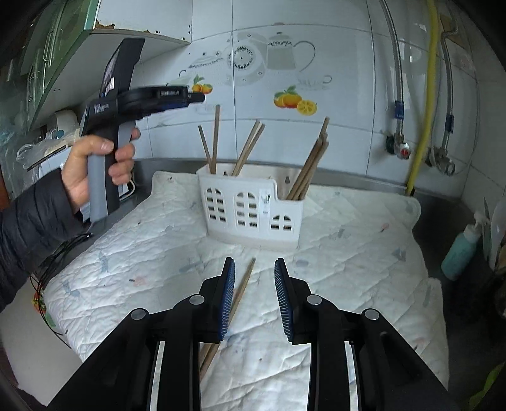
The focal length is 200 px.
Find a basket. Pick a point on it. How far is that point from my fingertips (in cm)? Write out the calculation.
Where the fingertips would meet: at (254, 268), depth ≈ 12.9 cm
Basket: at (245, 211), depth ≈ 34.1 cm
Forward = object depth - fingertip depth = 34.1 - 12.9 = 21.2 cm
Right of the fingertips ≈ -1.4 cm
Down from the fingertips ≈ -4.2 cm
Total distance = √(forward² + right² + down²) = √(21.2² + (-1.4)² + (-4.2)²) = 21.7 cm
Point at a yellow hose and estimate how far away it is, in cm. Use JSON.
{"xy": [413, 173], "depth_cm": 33.2}
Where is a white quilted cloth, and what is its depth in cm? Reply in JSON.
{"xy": [357, 256], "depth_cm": 33.5}
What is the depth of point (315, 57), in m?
0.303
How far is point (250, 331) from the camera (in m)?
0.227
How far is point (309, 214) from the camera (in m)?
0.460
